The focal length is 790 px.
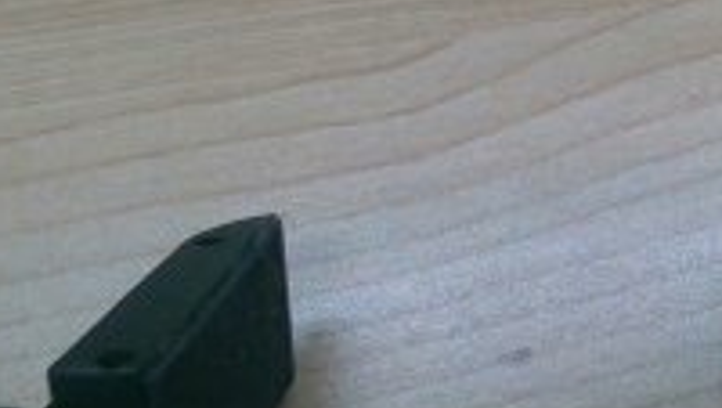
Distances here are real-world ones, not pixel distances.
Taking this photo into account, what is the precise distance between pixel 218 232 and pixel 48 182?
0.055 meters

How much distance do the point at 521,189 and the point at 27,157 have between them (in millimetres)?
81

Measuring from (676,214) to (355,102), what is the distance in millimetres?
56

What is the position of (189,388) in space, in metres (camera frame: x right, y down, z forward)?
(-0.015, 0.016, 0.071)

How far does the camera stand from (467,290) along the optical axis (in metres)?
0.117

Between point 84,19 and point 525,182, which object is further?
point 84,19

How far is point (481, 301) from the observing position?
0.116 metres

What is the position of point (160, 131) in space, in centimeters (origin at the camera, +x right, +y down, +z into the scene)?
(-3.2, -1.2, 13.8)

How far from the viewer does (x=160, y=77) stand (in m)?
0.143

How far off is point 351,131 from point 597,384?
0.187 feet

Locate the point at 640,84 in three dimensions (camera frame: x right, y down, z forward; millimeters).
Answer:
(48, -20, 129)

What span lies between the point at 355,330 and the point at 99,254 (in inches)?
1.67

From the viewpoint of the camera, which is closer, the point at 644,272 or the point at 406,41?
the point at 644,272

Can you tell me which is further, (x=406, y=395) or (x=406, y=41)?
(x=406, y=41)

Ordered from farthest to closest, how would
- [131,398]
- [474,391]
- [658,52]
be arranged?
[658,52] → [474,391] → [131,398]

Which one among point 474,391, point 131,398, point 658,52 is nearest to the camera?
point 131,398

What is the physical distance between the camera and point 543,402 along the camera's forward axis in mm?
108

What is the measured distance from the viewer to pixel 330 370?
0.115 m

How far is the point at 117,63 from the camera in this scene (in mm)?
146

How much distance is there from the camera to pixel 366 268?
0.398 feet

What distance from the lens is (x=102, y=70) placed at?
0.476 ft

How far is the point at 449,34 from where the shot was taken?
0.457 ft

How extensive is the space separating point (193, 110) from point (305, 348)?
0.155 feet
